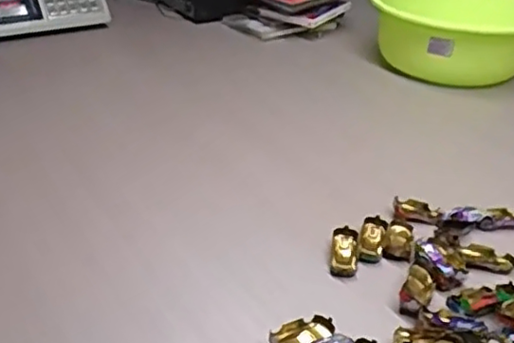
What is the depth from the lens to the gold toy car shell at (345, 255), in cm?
66.1
